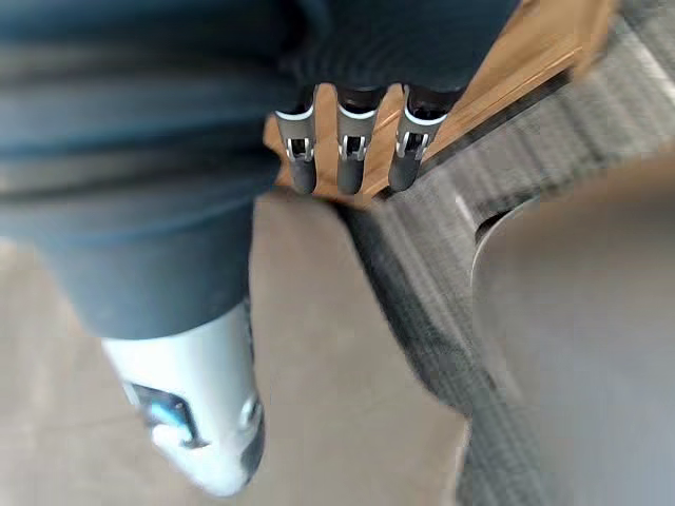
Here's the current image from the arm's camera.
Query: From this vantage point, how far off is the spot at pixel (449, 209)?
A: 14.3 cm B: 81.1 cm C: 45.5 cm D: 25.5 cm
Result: B: 81.1 cm
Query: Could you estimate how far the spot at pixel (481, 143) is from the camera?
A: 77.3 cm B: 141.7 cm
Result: A: 77.3 cm
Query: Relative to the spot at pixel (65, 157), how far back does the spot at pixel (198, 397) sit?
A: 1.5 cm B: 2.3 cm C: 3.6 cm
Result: C: 3.6 cm
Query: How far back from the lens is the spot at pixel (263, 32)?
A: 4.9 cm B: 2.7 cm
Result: A: 4.9 cm
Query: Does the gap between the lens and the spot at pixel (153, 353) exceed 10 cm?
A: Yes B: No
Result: B: No
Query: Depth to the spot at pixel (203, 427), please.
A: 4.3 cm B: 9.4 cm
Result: B: 9.4 cm
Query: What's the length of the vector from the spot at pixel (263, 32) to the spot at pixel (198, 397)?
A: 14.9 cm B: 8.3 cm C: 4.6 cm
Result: B: 8.3 cm
